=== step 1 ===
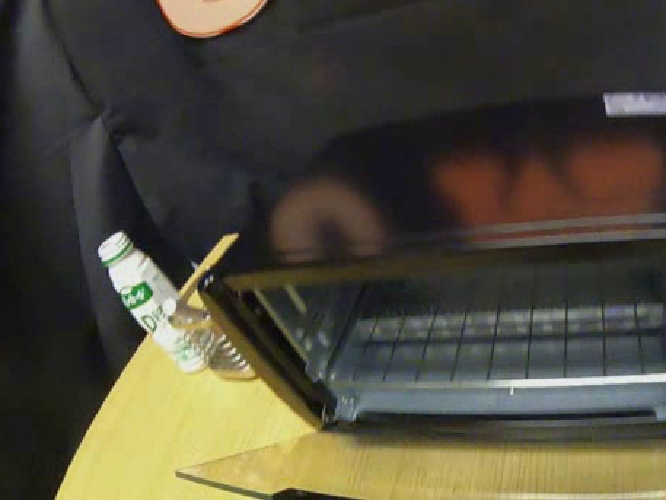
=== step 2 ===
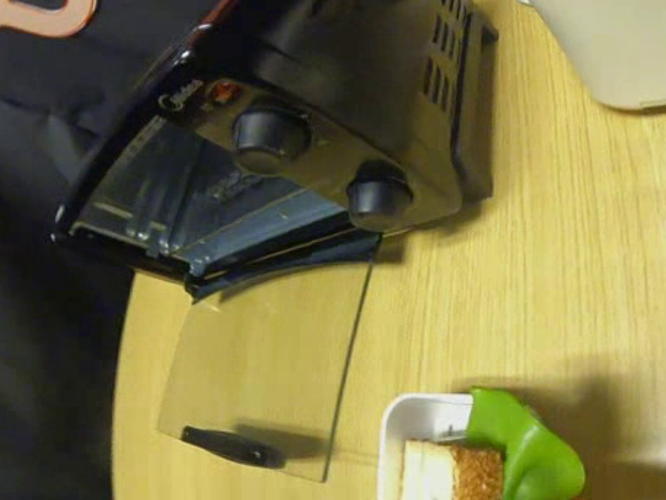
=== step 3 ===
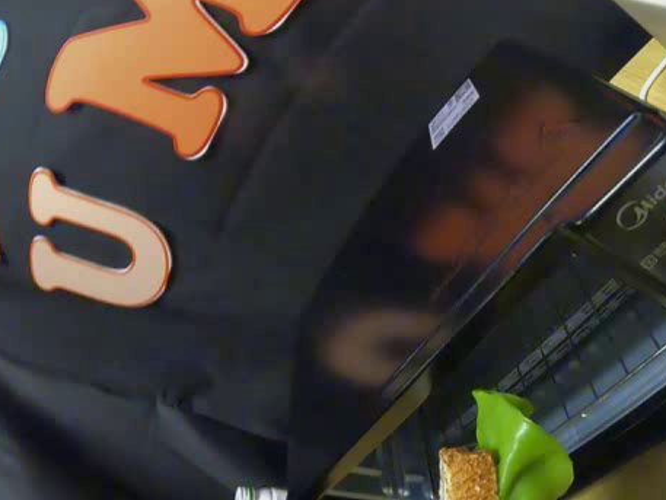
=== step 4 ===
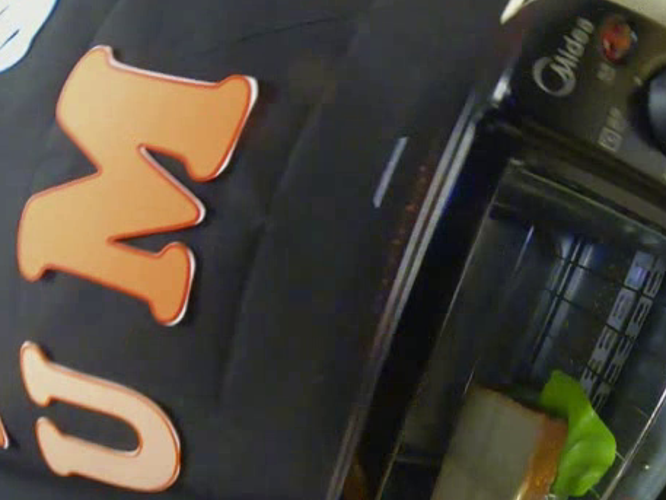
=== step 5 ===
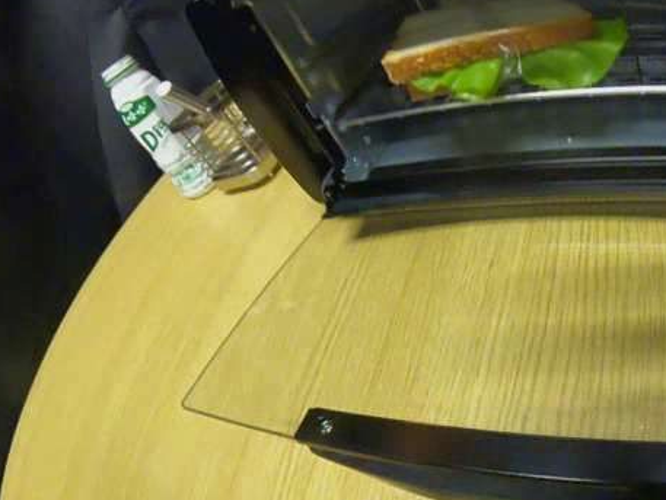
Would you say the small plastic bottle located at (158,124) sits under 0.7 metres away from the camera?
Yep

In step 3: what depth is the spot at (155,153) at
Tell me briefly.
About 0.618 metres.

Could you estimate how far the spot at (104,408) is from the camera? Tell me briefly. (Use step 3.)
0.974 metres or so.

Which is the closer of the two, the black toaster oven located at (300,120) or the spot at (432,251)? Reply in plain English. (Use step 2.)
The black toaster oven located at (300,120), by the look of it.

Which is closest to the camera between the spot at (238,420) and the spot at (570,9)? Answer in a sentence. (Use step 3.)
The spot at (570,9) is nearer.

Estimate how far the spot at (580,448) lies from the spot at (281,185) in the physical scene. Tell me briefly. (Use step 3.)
Around 0.519 metres, point to point.

